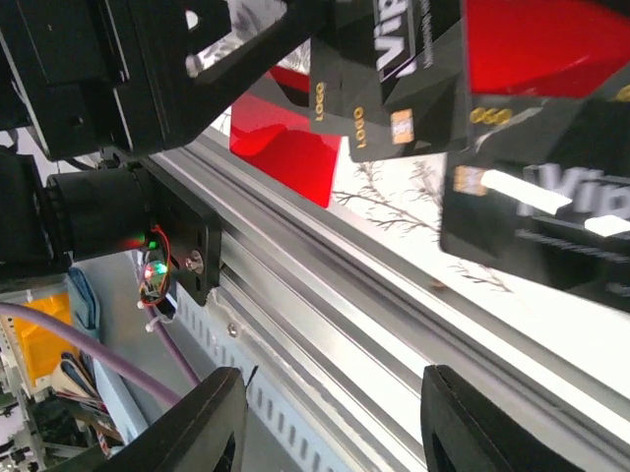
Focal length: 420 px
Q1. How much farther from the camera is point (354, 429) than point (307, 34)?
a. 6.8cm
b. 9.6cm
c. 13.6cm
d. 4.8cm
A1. d

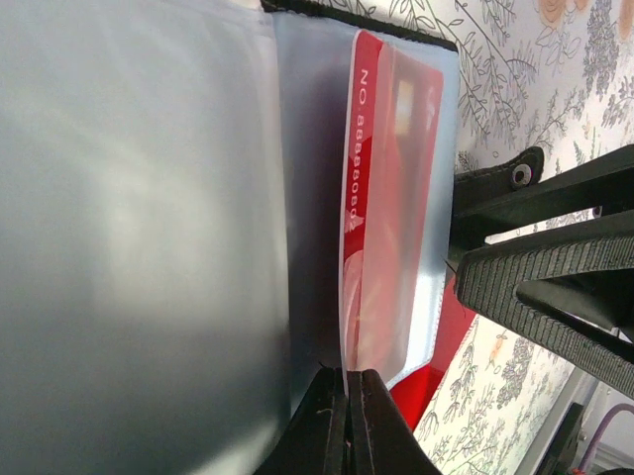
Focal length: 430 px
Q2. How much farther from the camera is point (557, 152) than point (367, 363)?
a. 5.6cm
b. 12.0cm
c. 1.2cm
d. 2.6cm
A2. b

